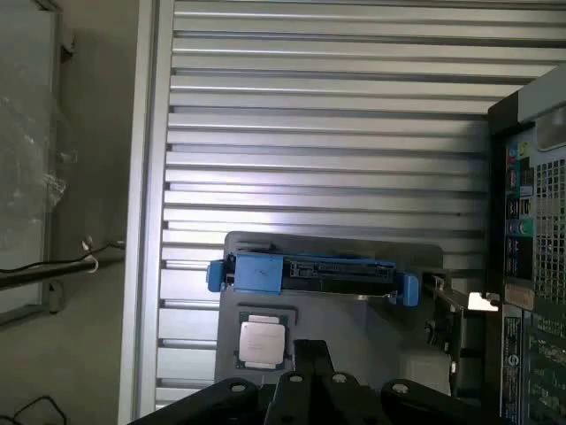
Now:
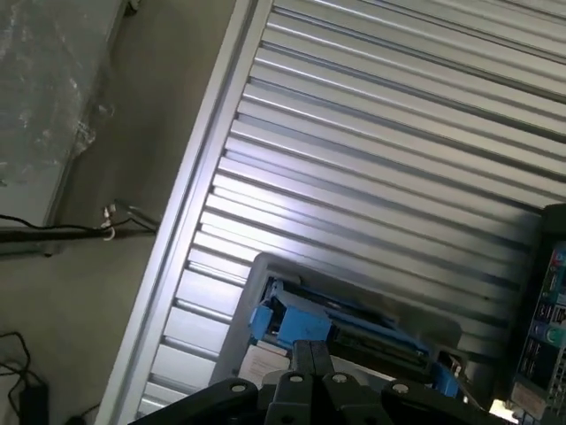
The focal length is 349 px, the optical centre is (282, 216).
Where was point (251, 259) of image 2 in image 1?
[222, 241]
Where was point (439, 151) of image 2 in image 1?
[373, 87]
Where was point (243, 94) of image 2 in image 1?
[171, 86]
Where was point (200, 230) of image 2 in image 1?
[167, 228]
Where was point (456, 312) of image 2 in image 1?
[433, 235]
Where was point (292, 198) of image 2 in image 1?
[246, 172]
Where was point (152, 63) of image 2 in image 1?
[102, 99]
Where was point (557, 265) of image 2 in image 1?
[512, 161]
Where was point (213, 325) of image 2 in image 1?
[203, 315]
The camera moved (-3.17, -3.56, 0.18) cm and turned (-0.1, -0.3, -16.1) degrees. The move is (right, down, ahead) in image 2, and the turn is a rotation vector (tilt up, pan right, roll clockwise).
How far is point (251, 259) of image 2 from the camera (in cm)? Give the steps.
In image 1: (222, 241)
Lens distortion: small
Corrected for the turn = (222, 241) rotated by (0.1, 0.3, 16.1) degrees = (219, 223)
Disparity in y = 223 - 259 = -36 px
Pixels from centre = 223 - 216 = 7 px
Depth = (focal length · move down - pixels from centre · move ahead) / disparity = (349 · (-3.56) - 7 · 0.18) / (-36) = (-1242.44 - 1.26) / (-36) = -1243.7 / (-36) = 34.5 cm
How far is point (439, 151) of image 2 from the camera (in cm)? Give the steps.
In image 1: (373, 87)
Lens distortion: small
Corrected for the turn = (373, 87) rotated by (0.1, 0.3, 16.1) degrees = (407, 117)
Disparity in y = 117 - 151 = -34 px
Pixels from centre = 117 - 216 = -99 px
Depth = (focal length · move down - pixels from centre · move ahead) / disparity = (349 · (-3.56) - (-99) · 0.18) / (-34) = (-1242.44 - (-17.82)) / (-34) = -1224.62 / (-34) = 36.0 cm
